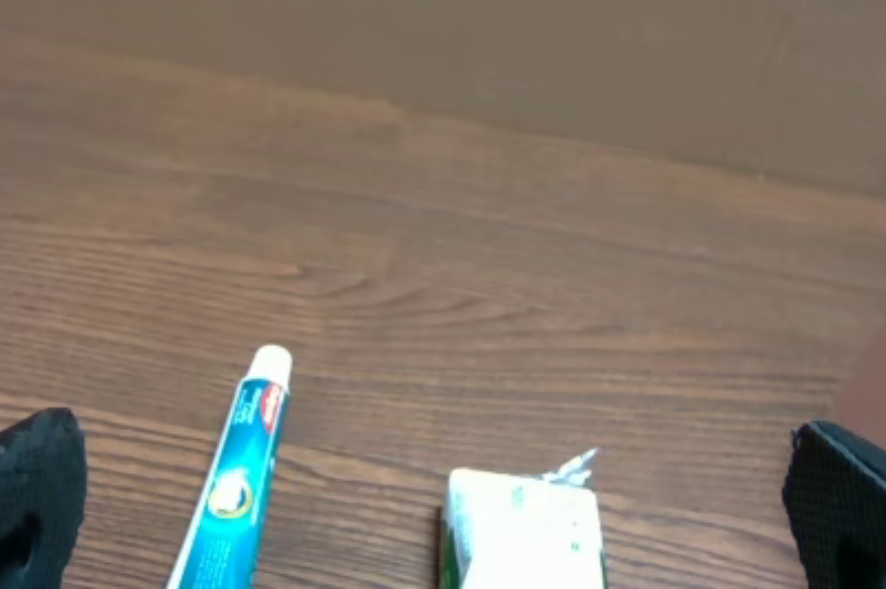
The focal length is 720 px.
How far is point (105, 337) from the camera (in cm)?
33.1
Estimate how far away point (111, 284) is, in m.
0.363
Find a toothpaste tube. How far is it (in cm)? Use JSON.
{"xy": [244, 452], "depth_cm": 26.8}
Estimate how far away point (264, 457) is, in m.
0.269
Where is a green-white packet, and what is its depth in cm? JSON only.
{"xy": [519, 541], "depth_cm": 24.5}
